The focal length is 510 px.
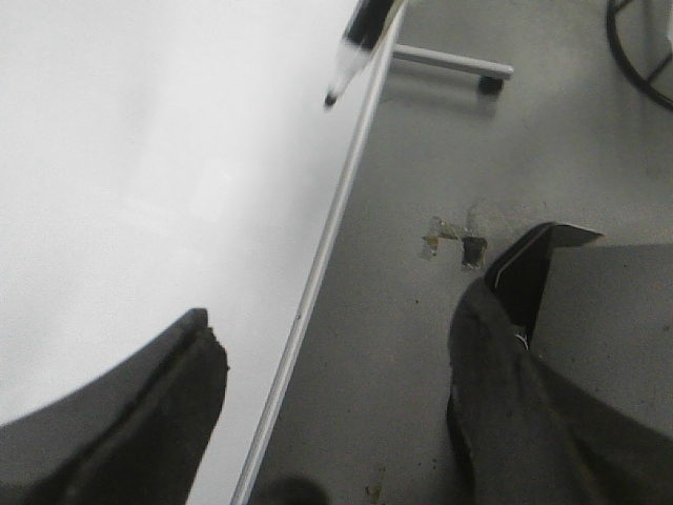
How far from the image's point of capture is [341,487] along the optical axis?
3.438ft

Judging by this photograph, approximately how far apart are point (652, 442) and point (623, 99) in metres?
1.267

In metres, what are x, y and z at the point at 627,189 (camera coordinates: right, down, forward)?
(0.612, -0.083, 1.098)

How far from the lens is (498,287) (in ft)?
3.248

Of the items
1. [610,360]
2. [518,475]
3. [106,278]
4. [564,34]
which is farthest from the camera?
[564,34]

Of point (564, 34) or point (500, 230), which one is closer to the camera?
point (500, 230)

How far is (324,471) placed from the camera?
3.474 feet

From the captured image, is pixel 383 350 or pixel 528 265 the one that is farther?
pixel 383 350

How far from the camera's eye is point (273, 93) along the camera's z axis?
0.414m

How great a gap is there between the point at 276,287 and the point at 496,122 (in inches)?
35.11

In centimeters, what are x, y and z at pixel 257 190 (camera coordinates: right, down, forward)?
(-6.5, -3.1, 41.4)

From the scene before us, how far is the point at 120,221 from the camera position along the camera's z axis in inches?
13.44

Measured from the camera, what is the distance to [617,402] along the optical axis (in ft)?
2.024

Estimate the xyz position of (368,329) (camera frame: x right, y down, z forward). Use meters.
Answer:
(0.067, 0.217, 1.109)

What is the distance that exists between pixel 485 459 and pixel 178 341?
0.209 ft

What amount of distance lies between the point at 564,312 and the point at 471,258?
0.320 meters

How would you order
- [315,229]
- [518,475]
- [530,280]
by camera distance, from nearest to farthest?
[518,475]
[315,229]
[530,280]

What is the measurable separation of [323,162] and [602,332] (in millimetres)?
472

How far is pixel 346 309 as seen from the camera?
3.691 feet

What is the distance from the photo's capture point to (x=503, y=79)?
1148mm

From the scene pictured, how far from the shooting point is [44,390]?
0.326 m

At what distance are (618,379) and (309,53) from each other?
20.73 inches

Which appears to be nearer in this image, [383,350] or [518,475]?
[518,475]
